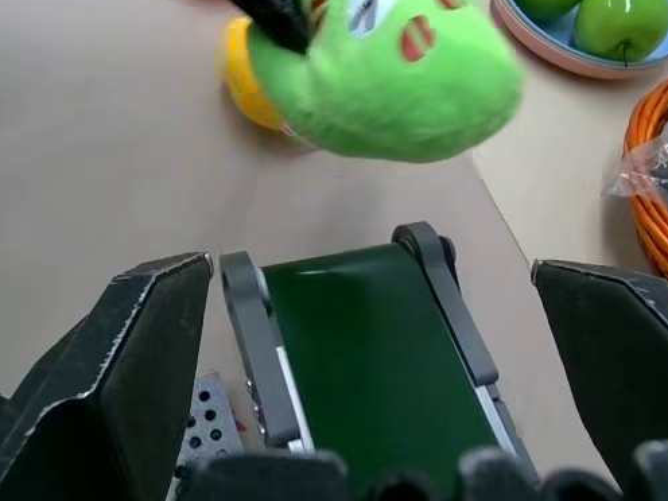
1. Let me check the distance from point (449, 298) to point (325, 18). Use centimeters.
15 cm.
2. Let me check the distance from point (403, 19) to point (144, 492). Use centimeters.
16 cm.
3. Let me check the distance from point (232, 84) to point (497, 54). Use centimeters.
22 cm.
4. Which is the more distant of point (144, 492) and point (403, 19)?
Point (403, 19).
